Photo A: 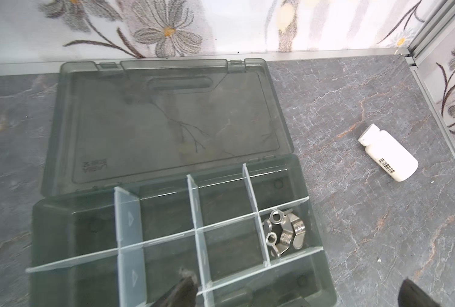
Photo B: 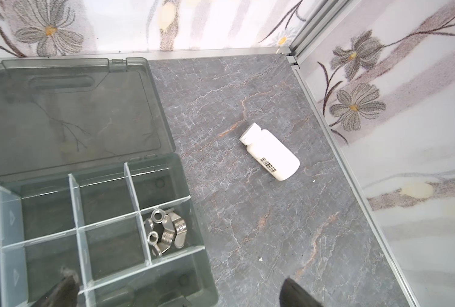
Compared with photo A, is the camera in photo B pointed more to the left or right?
Right.

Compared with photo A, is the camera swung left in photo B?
No.

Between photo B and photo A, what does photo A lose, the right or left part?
Right.

